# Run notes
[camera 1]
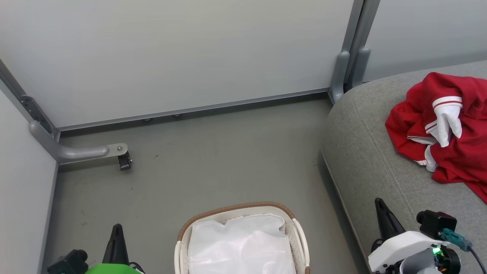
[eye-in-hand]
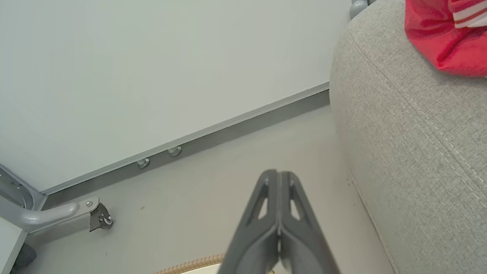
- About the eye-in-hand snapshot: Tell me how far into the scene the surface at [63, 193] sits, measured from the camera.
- roughly 96.6 centimeters
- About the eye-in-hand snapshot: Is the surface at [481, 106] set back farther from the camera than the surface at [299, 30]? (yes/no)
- no
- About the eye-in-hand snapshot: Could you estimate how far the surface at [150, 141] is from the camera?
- roughly 81.7 centimeters
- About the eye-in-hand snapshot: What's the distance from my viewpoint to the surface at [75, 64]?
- roughly 67.6 centimeters
